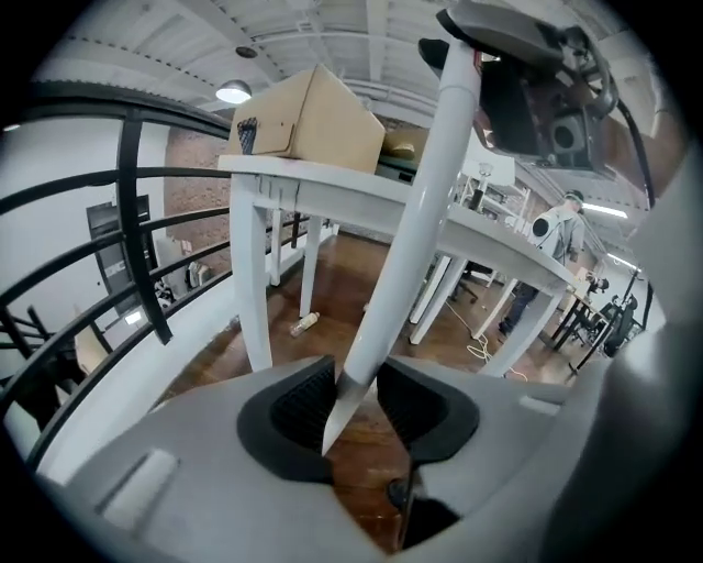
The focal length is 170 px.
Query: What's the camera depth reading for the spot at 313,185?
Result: 9.0 inches, roughly.
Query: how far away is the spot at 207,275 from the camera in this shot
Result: Roughly 142.3 inches from the viewpoint.
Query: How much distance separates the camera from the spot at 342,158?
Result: It's 9.3 inches away.
